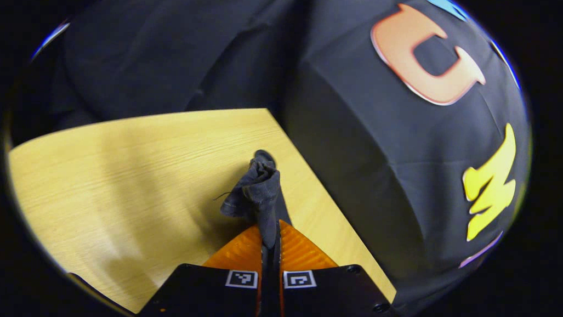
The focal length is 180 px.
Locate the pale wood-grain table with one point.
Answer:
(118, 183)

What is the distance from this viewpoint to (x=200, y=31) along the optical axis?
1.120ft

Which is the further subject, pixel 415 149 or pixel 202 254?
pixel 415 149

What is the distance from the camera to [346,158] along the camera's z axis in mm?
396

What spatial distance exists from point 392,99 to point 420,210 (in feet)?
1.042

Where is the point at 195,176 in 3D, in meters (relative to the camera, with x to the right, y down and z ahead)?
(-0.124, 0.031, 0.230)

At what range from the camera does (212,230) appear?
19.9 centimetres

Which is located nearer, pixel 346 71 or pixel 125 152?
pixel 125 152

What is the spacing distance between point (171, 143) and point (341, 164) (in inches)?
14.41

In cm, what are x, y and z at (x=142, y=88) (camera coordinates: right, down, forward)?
(-47.7, -27.1, 41.2)

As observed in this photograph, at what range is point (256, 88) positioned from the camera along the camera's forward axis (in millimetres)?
495

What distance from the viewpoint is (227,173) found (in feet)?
0.906

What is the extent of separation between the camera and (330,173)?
435mm

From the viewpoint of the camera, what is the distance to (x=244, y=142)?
0.351m

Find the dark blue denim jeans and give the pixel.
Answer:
(256, 190)

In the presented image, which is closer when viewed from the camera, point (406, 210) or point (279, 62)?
point (406, 210)

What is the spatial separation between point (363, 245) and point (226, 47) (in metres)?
0.817

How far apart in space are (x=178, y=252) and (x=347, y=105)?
0.423 m

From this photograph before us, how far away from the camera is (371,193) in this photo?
1.272 ft
